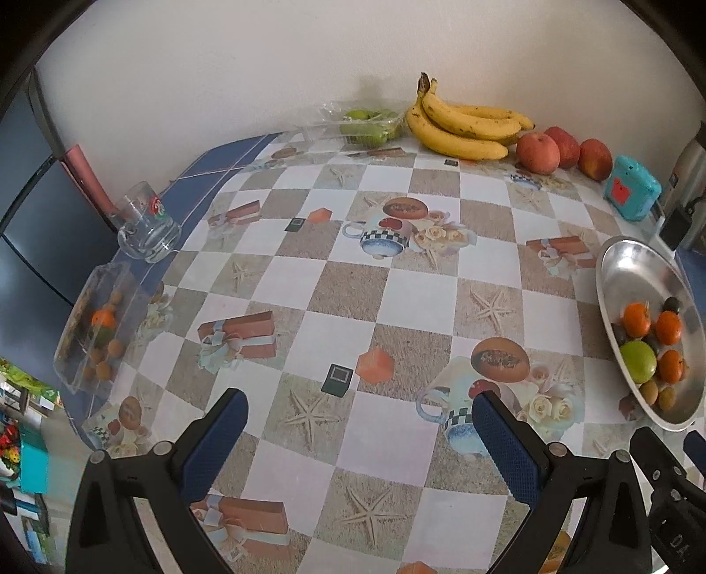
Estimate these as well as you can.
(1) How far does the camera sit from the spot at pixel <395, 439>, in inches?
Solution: 7.1 in.
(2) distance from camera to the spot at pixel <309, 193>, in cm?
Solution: 34.2 cm.
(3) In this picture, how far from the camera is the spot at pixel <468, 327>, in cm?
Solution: 21.6 cm.
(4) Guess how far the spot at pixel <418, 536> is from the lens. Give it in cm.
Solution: 13.8 cm.
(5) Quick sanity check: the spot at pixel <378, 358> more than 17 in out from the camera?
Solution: No.
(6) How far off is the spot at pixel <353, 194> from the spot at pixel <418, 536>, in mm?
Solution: 365 mm.
